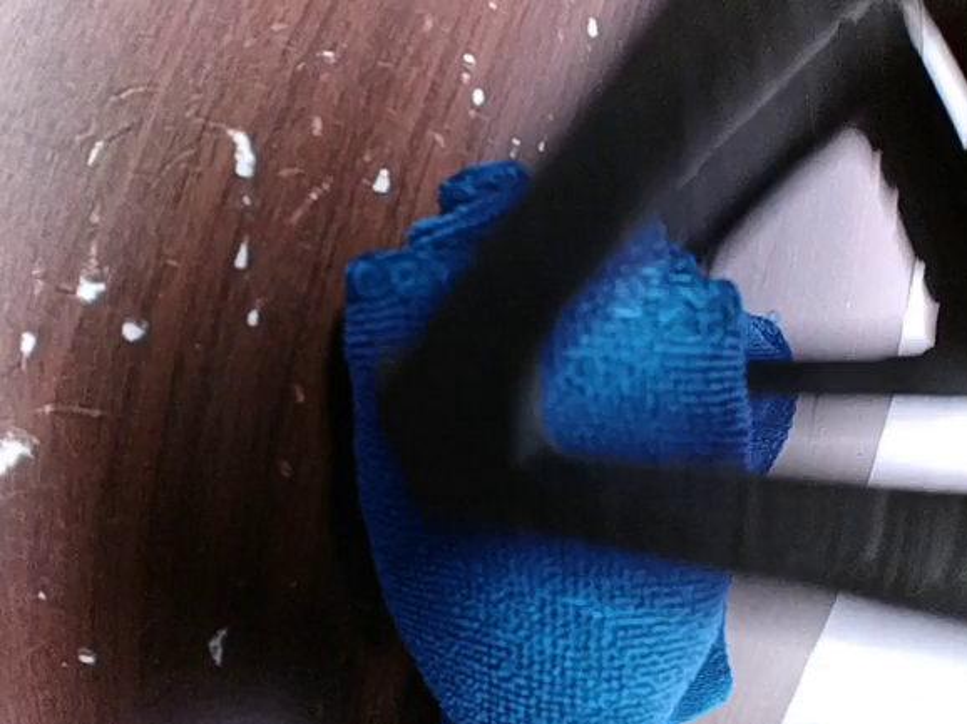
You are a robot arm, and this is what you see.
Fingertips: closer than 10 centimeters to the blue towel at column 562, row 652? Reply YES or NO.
YES
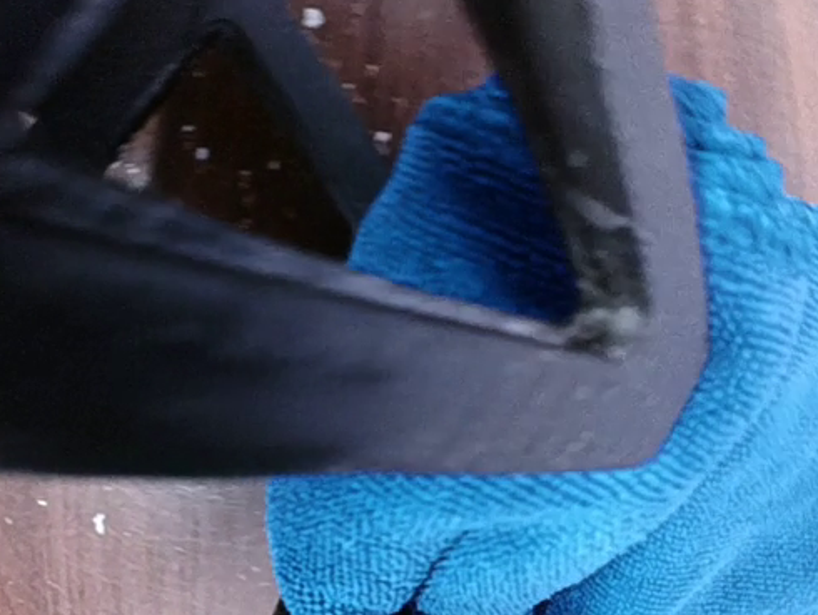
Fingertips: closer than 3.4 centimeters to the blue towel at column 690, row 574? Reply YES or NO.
NO
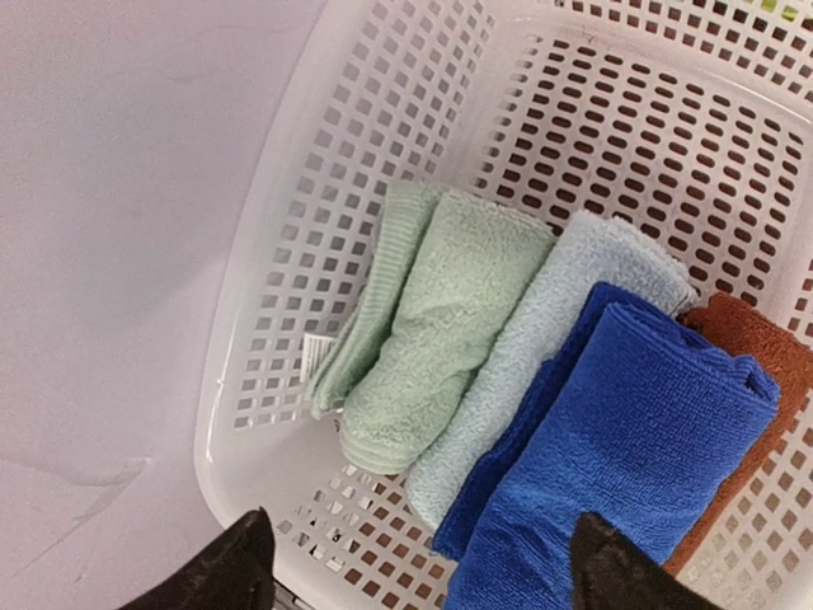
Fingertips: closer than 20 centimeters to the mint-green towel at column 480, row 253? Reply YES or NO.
YES
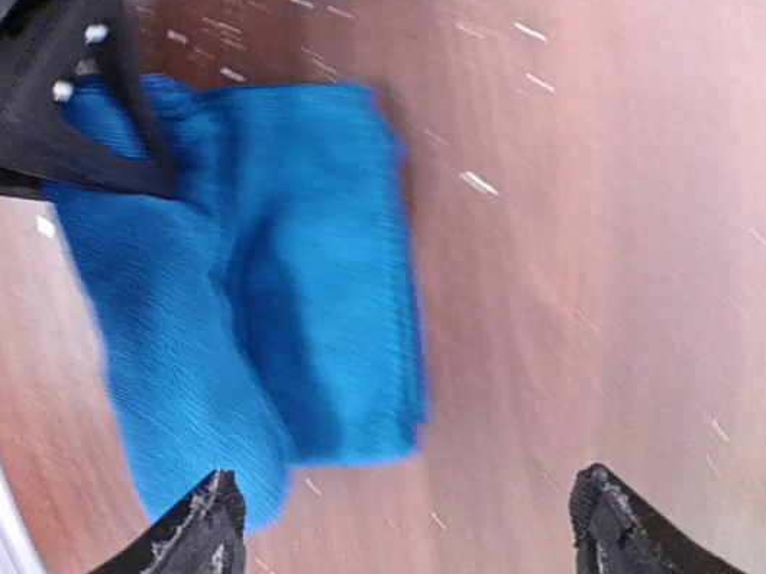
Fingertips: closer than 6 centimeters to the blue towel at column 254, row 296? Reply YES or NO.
NO
